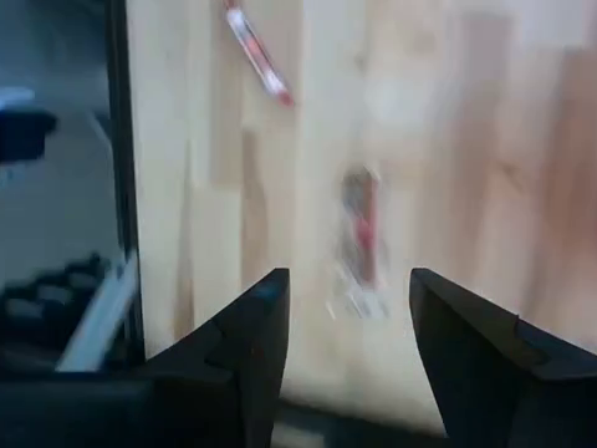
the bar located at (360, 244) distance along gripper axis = 180mm
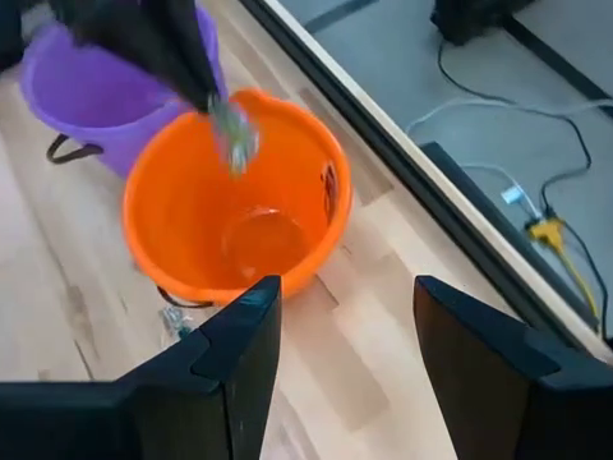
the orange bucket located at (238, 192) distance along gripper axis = 290mm
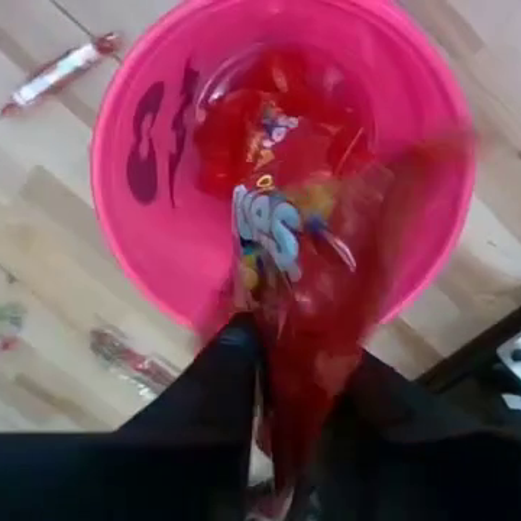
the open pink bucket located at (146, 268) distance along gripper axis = 97mm
